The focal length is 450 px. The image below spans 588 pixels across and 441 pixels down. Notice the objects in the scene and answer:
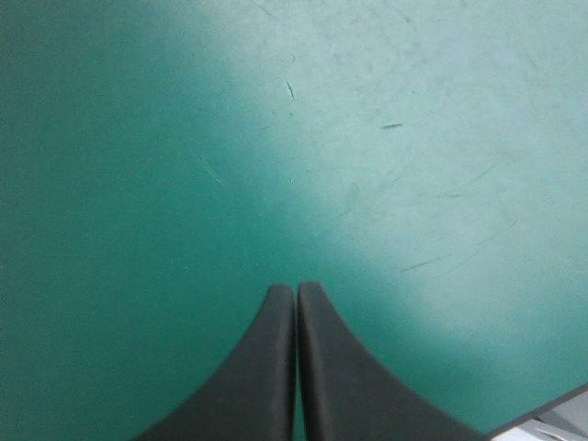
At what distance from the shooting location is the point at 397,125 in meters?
0.198

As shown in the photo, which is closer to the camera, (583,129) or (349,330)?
(349,330)

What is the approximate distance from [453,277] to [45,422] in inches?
7.40

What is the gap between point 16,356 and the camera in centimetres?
21.1

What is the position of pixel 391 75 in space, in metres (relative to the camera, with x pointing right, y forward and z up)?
(0.045, 0.202, 0.054)

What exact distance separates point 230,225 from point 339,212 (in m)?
0.049

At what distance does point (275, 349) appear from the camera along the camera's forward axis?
0.084 meters

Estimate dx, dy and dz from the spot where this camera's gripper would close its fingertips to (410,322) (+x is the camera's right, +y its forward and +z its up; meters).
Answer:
(0.047, 0.064, -0.019)

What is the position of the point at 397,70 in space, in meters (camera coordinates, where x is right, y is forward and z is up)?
(0.047, 0.202, 0.057)

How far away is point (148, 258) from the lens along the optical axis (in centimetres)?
20.7

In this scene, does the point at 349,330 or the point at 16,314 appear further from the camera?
the point at 16,314

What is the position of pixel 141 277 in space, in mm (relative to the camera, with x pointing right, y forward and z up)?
(-67, 207, -36)

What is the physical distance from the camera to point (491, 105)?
0.192m

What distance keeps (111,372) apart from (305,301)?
13.9 centimetres

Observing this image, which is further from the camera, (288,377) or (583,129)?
(583,129)

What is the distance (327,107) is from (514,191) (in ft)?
0.281

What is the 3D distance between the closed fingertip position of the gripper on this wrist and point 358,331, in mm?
75

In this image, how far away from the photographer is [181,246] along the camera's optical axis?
20.6 cm

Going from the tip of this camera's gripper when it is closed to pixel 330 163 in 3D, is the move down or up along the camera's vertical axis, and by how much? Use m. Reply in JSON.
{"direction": "up", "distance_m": 0.047}

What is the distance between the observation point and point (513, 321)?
0.177 meters

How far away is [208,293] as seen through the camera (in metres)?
0.200

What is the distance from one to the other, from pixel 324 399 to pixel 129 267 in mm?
161

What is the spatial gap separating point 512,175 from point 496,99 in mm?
33

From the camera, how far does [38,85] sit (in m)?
0.234

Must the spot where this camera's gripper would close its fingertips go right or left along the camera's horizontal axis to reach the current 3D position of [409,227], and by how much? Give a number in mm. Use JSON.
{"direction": "right", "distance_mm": 48}
